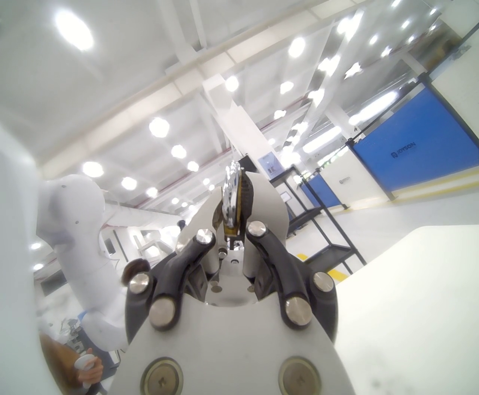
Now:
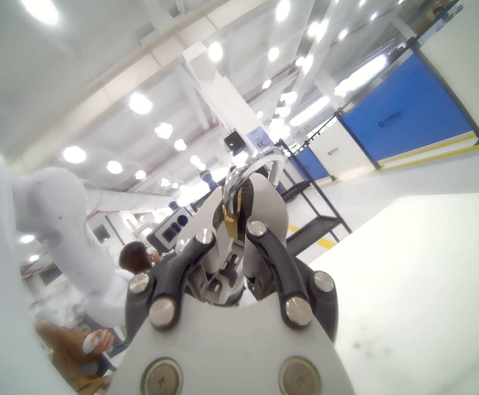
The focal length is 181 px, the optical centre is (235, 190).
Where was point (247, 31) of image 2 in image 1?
[263, 66]
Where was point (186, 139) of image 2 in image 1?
[199, 161]
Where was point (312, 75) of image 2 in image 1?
[323, 107]
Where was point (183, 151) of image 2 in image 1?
[196, 172]
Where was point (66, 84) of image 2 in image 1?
[93, 104]
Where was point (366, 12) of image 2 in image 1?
[377, 49]
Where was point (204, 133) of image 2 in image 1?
[217, 156]
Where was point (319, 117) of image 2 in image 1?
[330, 146]
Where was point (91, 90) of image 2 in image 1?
[116, 111]
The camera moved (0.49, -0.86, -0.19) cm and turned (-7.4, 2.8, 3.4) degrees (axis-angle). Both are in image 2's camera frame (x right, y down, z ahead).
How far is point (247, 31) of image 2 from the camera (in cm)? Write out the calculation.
In image 1: (263, 66)
Lens distortion: too large to triangulate
Depth by eye ≈ 298.4 cm
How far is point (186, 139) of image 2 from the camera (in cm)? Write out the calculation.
In image 1: (199, 161)
Lens distortion: small
With the camera's turn undone = (199, 161) rotated by (7.4, -2.8, -3.4) degrees = (186, 138)
Disparity in y = 138 - 139 = -1 px, too small to triangulate
Depth by eye ≈ 468.5 cm
